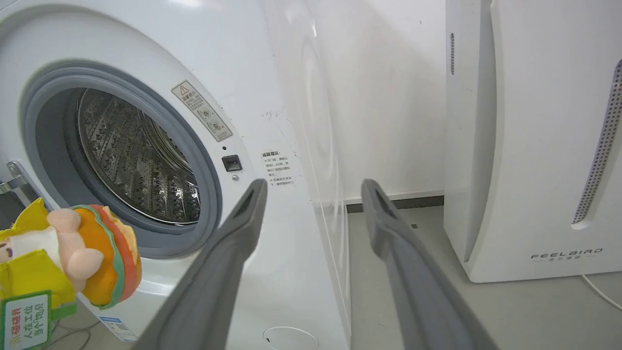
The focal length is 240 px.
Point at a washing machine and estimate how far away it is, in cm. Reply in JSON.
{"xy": [165, 97], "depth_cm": 29.3}
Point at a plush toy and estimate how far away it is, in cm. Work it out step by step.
Location: (68, 248)
Edge pixels: (69, 301), (71, 208)
Size in the image = sqrt((71 - 69)^2 + (301 - 208)^2) = 93 px
Real size ≈ 10.6 cm
Distance from the camera = focal length * real size / size in the image = 240 * 10.6 / 93 = 27.4 cm
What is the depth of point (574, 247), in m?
0.48
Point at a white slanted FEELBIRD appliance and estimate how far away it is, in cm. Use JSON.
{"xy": [534, 162], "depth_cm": 39.7}
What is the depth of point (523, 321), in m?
0.49
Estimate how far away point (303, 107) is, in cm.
33.2
